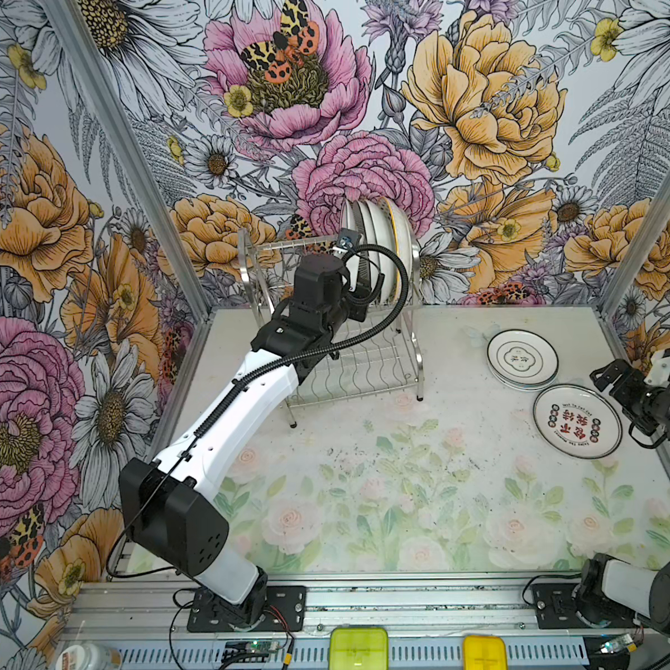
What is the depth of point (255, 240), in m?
1.104
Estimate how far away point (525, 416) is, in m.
1.011
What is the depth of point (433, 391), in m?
1.059
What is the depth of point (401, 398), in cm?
104.2
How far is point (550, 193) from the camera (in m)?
1.010
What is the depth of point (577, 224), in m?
1.076
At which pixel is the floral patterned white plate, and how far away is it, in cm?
(570, 416), 100.8 cm
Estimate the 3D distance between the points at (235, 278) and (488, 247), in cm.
70.6
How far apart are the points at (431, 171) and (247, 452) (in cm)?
76.1
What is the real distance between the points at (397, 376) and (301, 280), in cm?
50.9
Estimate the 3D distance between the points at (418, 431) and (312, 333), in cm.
50.7
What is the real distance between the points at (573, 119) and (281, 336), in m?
0.774
